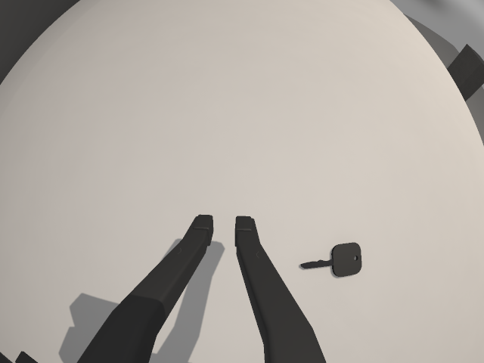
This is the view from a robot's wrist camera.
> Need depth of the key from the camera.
~14.4 centimeters
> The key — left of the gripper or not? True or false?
false
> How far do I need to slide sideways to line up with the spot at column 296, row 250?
5.1 centimeters right
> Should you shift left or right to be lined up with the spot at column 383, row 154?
right
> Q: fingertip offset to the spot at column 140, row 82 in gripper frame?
11.0 centimeters left / 10.4 centimeters up / 12.7 centimeters forward
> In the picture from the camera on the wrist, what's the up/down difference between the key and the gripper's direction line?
4.2 centimeters down
